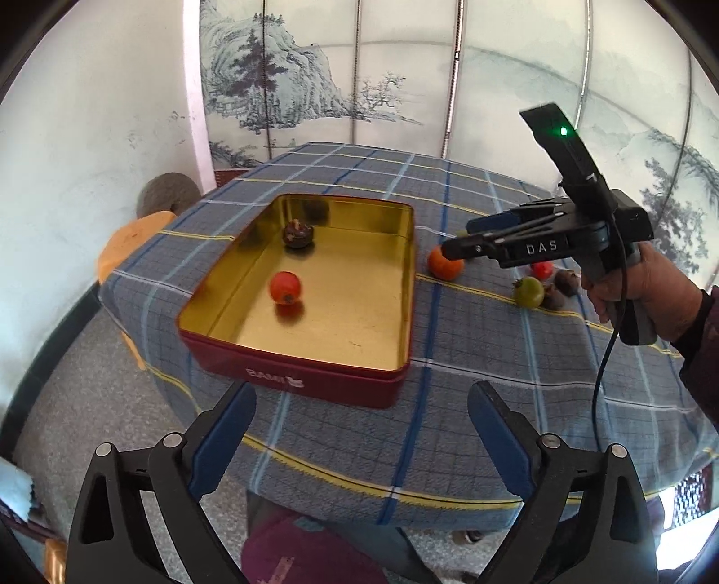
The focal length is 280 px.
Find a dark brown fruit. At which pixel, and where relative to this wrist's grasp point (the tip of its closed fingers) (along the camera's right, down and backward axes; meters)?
[298, 235], offset (-0.073, -0.116, -0.181)

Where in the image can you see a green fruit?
[529, 292]

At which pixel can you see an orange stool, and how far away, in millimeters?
(130, 243), 628 millimeters

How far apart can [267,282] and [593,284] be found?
307 millimetres

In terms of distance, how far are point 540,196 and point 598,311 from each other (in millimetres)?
543

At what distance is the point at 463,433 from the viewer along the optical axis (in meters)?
0.176

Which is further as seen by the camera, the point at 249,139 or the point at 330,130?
the point at 249,139

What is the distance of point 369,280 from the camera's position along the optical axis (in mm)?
289

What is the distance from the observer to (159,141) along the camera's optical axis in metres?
1.068

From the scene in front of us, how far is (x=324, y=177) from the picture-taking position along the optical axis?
0.503 m

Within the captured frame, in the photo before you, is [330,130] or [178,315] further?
[330,130]

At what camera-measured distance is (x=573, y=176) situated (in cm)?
12.1

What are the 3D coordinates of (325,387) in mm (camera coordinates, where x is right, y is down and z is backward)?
(-23, 55, -179)

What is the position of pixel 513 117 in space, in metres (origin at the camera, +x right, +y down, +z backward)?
(0.555, -0.680, -0.715)

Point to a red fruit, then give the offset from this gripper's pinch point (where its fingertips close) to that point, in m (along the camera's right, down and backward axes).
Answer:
(284, 288), offset (-0.068, -0.049, -0.110)

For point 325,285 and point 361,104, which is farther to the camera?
point 361,104

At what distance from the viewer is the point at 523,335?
0.791ft

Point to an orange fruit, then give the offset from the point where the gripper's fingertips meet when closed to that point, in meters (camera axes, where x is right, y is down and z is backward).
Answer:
(443, 267), offset (0.087, -0.073, -0.148)

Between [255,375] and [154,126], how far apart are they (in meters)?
1.710

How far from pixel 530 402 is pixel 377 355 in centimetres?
13.9

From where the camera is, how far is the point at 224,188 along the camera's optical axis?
0.474m

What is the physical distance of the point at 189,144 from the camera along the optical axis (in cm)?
129.0
